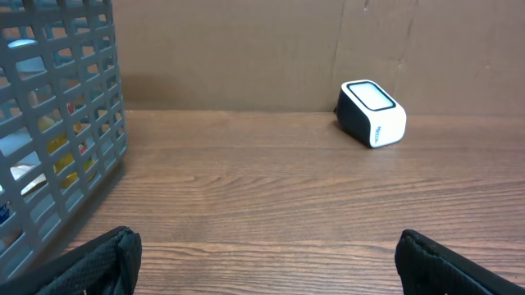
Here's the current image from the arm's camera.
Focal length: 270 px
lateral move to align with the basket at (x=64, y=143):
left 7.5 inches
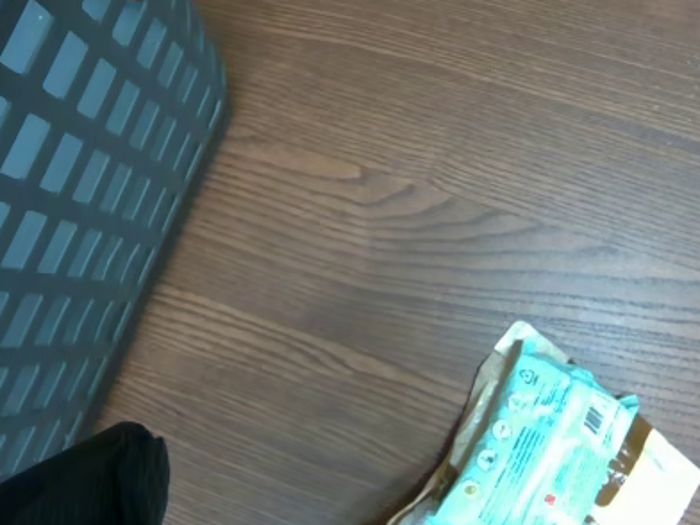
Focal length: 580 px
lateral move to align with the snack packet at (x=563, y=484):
right 2.9 inches
